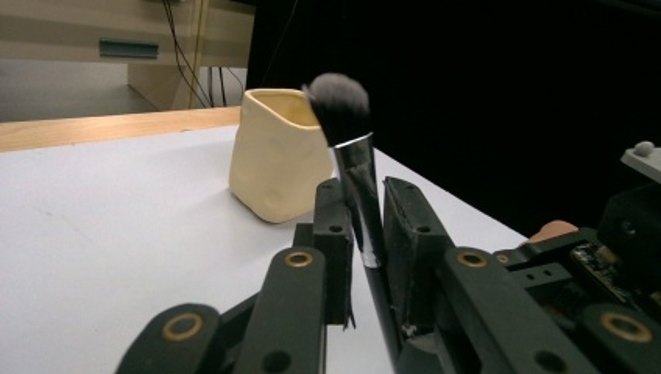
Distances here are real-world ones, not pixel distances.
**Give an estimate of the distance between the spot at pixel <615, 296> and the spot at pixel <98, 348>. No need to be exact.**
About 27 cm.

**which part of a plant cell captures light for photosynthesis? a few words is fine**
the chloroplasts

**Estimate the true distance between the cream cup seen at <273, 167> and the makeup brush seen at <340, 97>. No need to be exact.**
About 22 cm.

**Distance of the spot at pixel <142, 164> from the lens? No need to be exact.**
About 35 cm.

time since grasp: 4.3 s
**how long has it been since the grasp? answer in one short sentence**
it's been 4.3 s since the grasp.

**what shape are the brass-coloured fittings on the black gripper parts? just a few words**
small round rings

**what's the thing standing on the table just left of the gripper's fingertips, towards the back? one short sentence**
it's a cream-coloured container with an open top.

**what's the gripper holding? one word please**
brush

